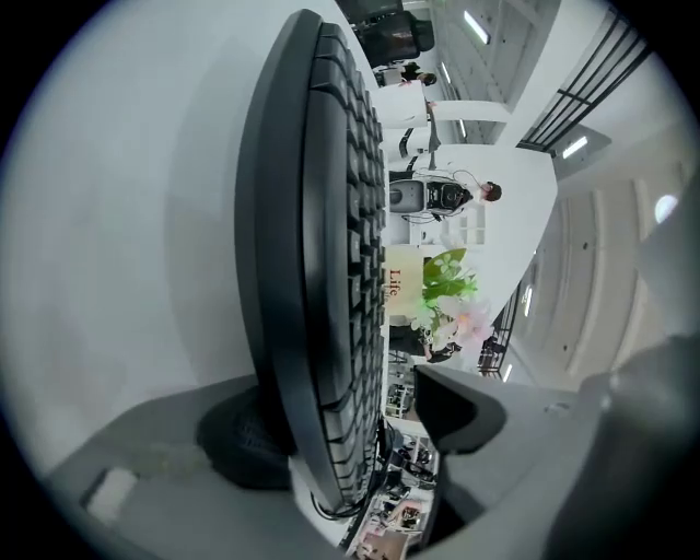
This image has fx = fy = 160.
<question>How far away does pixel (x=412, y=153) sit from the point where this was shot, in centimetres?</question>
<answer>approx. 182 centimetres</answer>
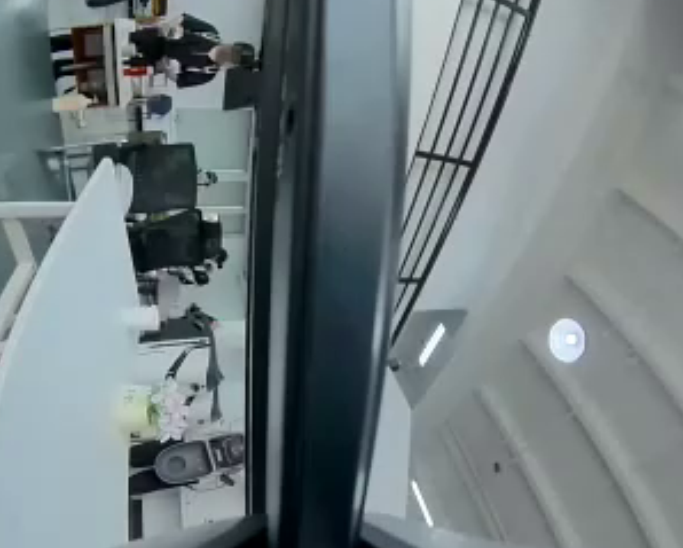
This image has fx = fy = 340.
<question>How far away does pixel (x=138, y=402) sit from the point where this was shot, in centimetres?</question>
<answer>approx. 72 centimetres</answer>
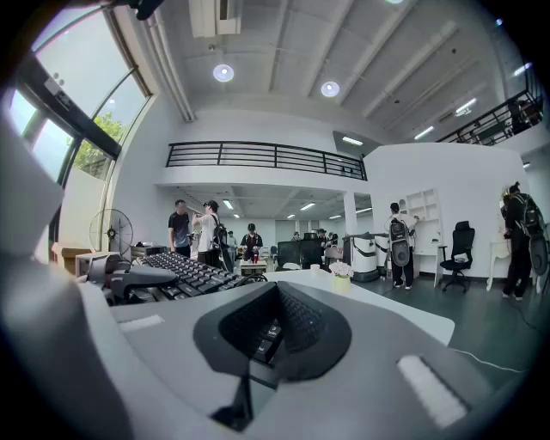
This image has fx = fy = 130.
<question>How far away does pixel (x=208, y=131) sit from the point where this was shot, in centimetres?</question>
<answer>approx. 309 centimetres</answer>
